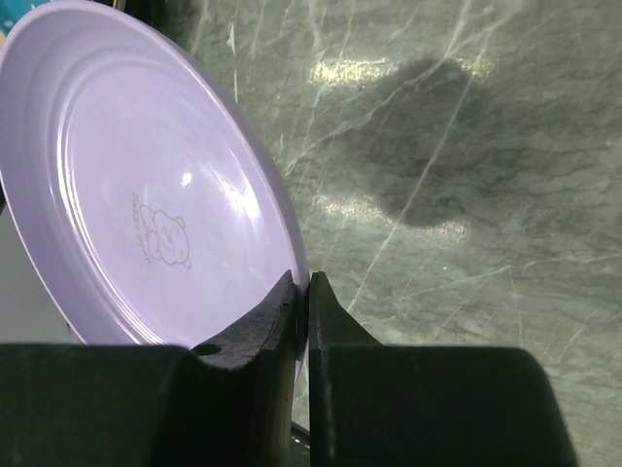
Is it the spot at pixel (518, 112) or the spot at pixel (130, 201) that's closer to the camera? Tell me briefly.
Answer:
Pretty sure it's the spot at pixel (130, 201).
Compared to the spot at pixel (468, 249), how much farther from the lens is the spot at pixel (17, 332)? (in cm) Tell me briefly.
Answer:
The spot at pixel (17, 332) sits 45.9 centimetres further back.
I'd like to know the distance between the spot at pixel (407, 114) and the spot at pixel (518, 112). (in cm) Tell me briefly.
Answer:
My estimate is 7.2 centimetres.
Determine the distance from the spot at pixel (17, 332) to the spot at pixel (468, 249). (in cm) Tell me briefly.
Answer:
About 85.3 centimetres, straight-line.
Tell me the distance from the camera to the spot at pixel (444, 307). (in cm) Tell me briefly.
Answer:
Around 30.1 centimetres.
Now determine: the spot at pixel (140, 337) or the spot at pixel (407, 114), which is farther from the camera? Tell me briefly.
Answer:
the spot at pixel (407, 114)
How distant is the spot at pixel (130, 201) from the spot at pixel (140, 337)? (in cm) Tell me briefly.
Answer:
It comes to 8.8 centimetres.
